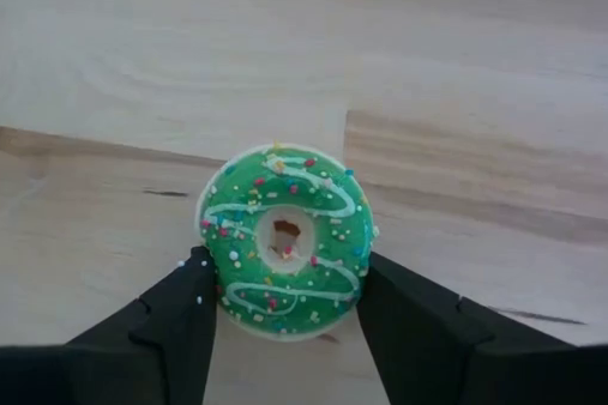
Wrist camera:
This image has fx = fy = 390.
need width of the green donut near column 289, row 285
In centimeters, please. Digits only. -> 3.9
